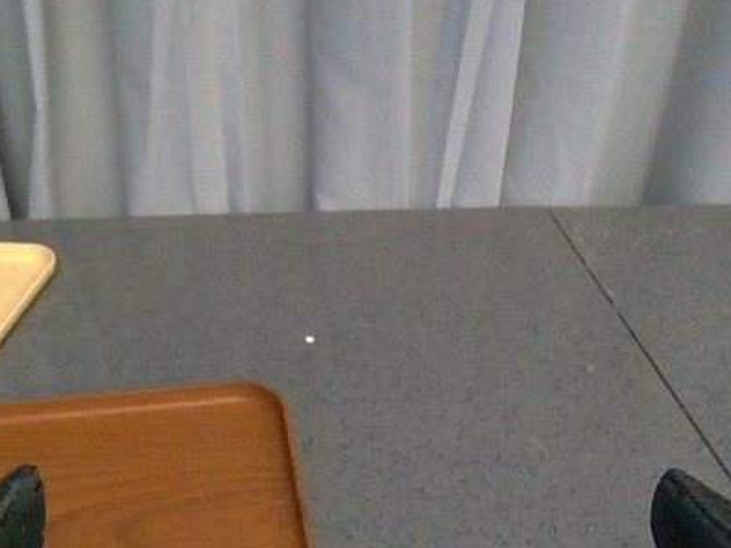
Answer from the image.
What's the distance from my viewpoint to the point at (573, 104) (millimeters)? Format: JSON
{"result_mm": 688}

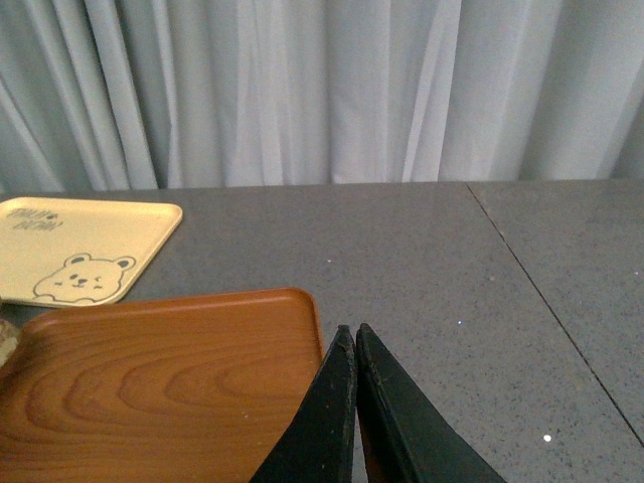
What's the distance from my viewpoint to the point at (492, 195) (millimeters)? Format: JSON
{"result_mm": 646}

